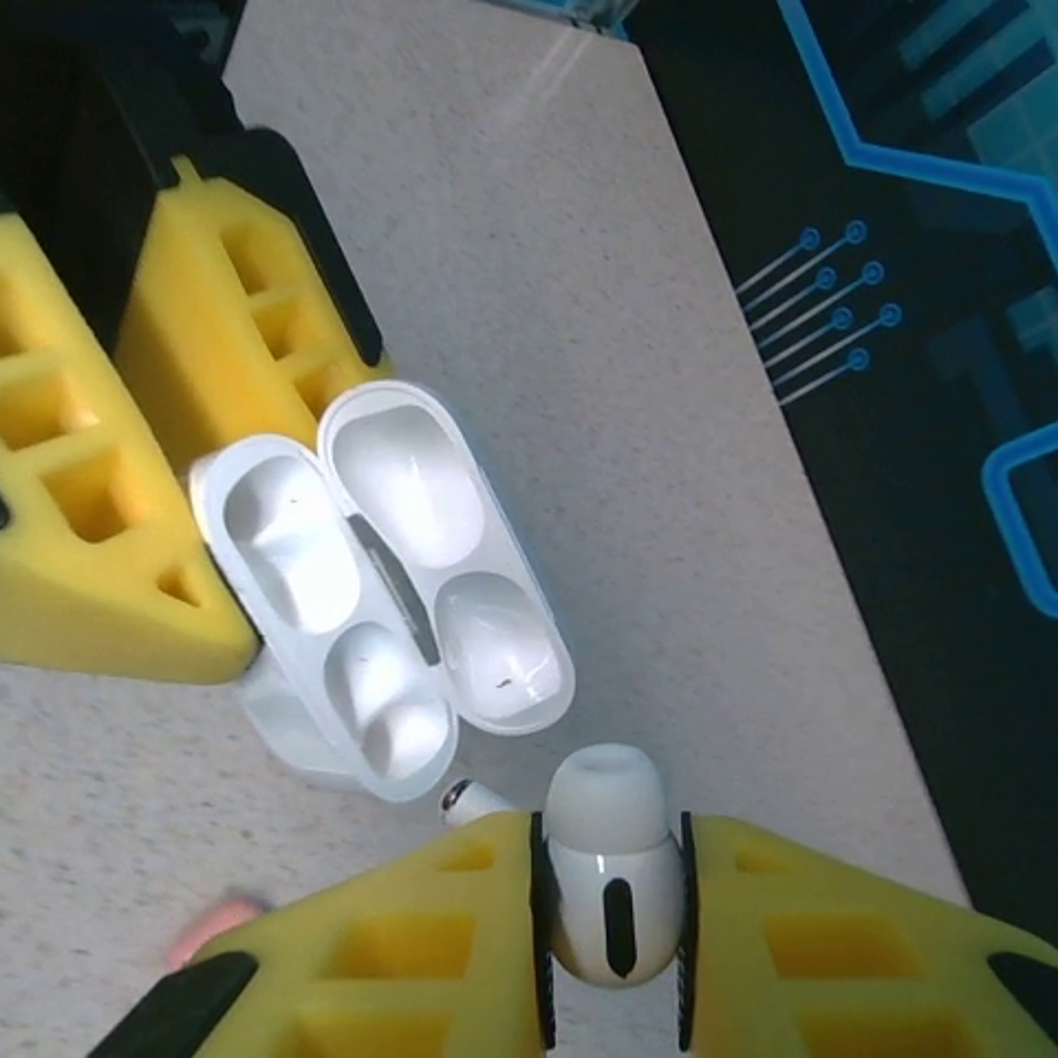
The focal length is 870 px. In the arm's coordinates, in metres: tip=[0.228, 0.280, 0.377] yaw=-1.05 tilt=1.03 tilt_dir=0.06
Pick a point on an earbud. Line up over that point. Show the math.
Earbud: pixel (613, 854)
Going straight down, the gripper lands at: (108, 902)
Error right in the picture ≈ -0.007 m (measured in the arm's xy plane; from this camera angle, the point appears right of the landing spot)
Error up in the picture ≈ 0.000 m
Picture right, in the arm's axes = (cos(yaw), sin(yaw)) = (cos(-1.05), sin(-1.05)) = (0.498, -0.867)
Picture up, in the arm's axes = (-sin(yaw), cos(yaw)) = (0.867, 0.498)
Move = error right · picture right + error up · picture up = -0.007 · (0.498, -0.867) + 0.000 · (0.867, 0.498) = (-0.003, 0.006) m
Goal = tip + move = (0.228, 0.280) + (-0.003, 0.006) = (0.225, 0.286) m
Length of the move = √((-0.003)² + 0.006²) = 0.007 m
Lined up before moving (within 0.02 m)? 0.007 < 0.02, so yes
